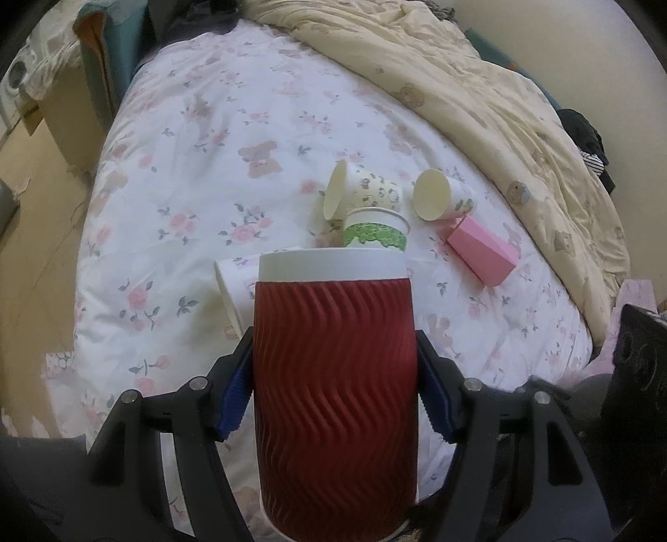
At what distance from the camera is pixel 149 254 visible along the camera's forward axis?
0.659 ft

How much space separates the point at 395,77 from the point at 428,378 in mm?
539

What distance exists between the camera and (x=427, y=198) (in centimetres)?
32.3

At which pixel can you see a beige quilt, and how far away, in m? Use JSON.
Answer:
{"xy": [480, 92], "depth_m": 0.537}

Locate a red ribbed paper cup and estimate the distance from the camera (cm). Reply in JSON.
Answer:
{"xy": [336, 375], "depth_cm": 7.3}

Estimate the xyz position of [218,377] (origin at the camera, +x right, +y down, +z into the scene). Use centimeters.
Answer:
(-4.1, 3.8, 7.7)

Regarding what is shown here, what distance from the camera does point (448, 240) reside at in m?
0.326

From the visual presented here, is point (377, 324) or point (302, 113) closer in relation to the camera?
point (377, 324)

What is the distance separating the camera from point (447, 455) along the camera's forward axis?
8.01 inches

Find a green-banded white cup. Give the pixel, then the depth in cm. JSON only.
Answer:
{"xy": [375, 234], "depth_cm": 22.6}

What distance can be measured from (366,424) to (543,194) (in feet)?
1.853

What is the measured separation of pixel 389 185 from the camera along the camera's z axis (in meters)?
0.261

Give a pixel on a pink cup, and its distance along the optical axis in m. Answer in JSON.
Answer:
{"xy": [484, 250], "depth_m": 0.296}

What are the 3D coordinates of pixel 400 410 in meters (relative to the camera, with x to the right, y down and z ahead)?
(0.023, 0.050, 0.078)

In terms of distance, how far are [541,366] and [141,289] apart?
52.6cm

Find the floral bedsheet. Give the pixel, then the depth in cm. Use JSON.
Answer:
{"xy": [209, 146], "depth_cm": 27.1}

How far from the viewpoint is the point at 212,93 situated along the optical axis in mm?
305

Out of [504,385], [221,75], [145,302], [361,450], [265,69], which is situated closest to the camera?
[361,450]

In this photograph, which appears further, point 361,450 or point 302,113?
point 302,113

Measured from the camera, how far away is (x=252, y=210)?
0.855 ft

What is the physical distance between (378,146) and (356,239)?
0.224 meters

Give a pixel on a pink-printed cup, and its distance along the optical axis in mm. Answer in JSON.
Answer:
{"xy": [234, 284], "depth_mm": 164}

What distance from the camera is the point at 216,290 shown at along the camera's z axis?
0.704 ft
